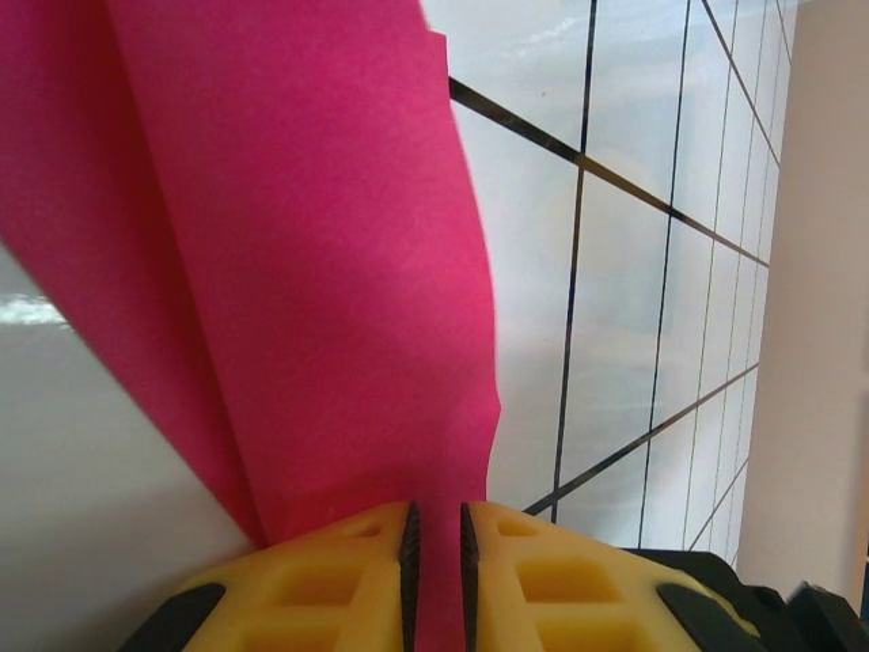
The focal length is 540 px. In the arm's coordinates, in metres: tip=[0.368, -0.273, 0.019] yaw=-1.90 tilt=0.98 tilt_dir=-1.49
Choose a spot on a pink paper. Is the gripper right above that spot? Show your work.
Pink paper: at (312, 272)
Where the gripper would land: (411, 514)
Gap right in the picture ~ -0.019 m
Gap up in the picture ~ 0.044 m
Picture right, in the arm's axes = (cos(yaw), sin(yaw)) = (cos(-1.90), sin(-1.90)) = (-0.323, -0.946)
Picture up, in the arm's axes = (-sin(yaw), cos(yaw)) = (0.946, -0.323)
Move = gap right * picture right + gap up * picture up = -0.019 * (-0.323, -0.946) + 0.044 * (0.946, -0.323) = (0.048, 0.004) m
Goal = tip + move = (0.368, -0.273) + (0.048, 0.004) = (0.416, -0.269) m
Length of the move = sqrt(0.048**2 + 0.004**2) = 0.048 m
Lined up (within 0.02 m)? 0.048 >= 0.02, so no
